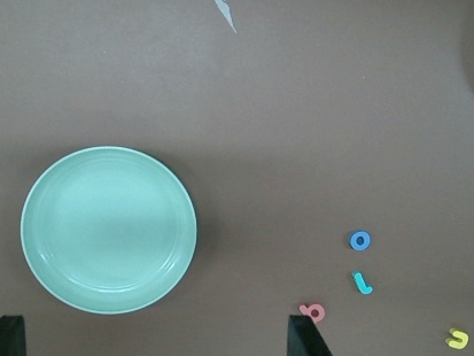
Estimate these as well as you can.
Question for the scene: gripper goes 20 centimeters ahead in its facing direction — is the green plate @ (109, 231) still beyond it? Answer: Yes
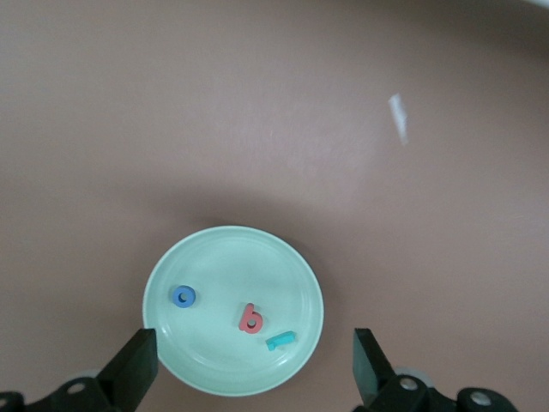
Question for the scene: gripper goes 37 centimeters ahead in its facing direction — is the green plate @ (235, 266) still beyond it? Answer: No
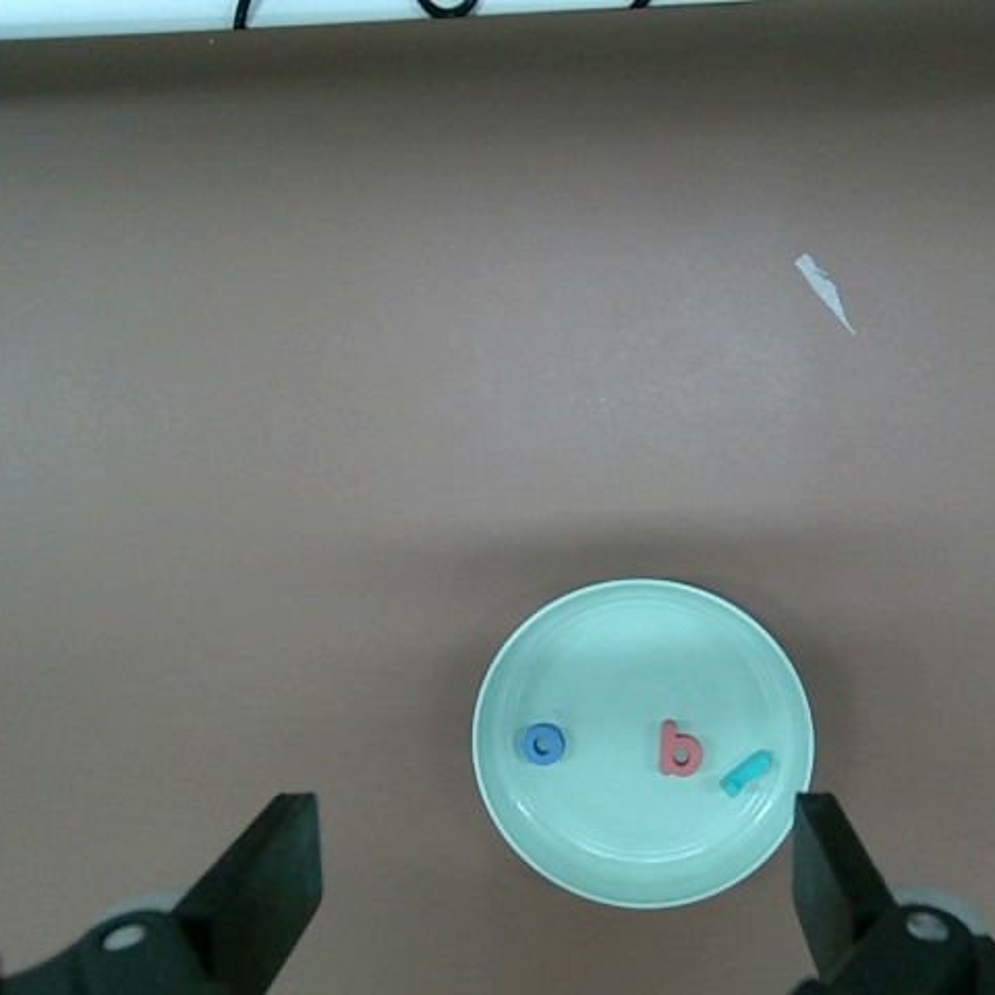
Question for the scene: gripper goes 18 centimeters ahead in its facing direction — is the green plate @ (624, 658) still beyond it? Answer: Yes
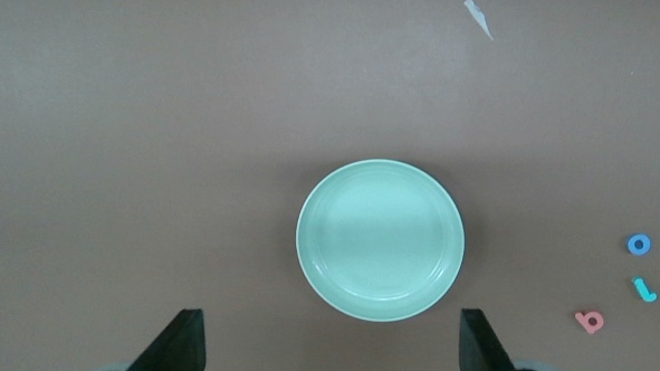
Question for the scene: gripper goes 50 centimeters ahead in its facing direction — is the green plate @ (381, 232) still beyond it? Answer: No
